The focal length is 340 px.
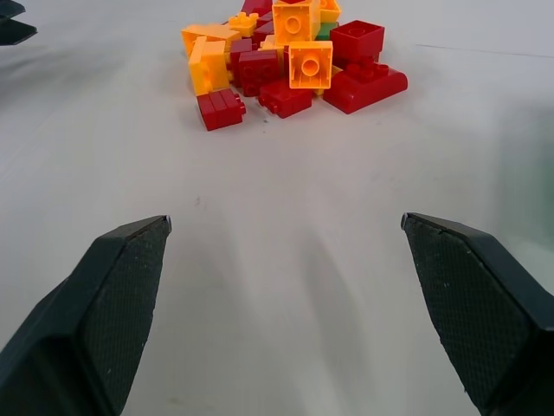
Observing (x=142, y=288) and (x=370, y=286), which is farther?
(x=370, y=286)

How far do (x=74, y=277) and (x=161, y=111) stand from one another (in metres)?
0.221

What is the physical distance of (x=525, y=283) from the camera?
0.206 feet

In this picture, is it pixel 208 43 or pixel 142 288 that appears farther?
pixel 208 43

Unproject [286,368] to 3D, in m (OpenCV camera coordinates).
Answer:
(0.005, 0.059, 0.125)

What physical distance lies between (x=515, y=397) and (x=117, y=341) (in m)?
0.075

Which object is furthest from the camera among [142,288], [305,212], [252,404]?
[305,212]

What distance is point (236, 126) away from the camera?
24.1 cm

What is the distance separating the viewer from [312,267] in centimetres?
15.5

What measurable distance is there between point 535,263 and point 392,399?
0.292 ft

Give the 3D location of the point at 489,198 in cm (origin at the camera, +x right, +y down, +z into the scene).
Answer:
(11.1, -0.5, 17.3)

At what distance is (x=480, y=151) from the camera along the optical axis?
0.655 feet

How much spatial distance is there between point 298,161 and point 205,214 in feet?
0.218

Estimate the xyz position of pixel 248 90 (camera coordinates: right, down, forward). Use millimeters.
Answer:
(-19, -89, 259)

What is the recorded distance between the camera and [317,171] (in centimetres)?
20.1

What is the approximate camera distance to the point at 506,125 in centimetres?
21.7

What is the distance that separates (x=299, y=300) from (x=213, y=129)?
0.141 meters

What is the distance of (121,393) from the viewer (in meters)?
0.068

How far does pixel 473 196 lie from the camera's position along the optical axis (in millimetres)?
174

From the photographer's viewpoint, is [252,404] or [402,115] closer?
[252,404]

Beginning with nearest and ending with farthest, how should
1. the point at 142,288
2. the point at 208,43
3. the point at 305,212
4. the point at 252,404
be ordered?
the point at 142,288 → the point at 252,404 → the point at 305,212 → the point at 208,43

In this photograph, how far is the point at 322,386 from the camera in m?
0.120
